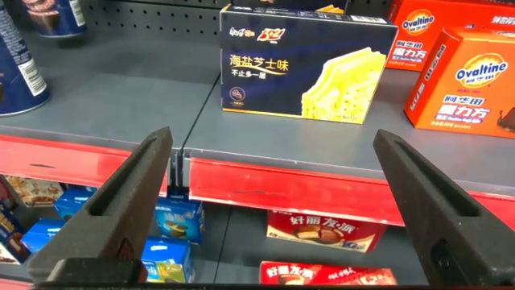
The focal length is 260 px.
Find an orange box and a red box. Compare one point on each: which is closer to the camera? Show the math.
Orange box: pixel (460, 101), depth ≈ 29.1 cm
Red box: pixel (336, 233), depth ≈ 63.1 cm
Comparison: 29.1 < 63.1
Answer: orange box
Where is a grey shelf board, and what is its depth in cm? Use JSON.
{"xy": [323, 146], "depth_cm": 28.1}
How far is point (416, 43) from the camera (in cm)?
41.9
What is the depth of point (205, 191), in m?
0.270
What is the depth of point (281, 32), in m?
0.268
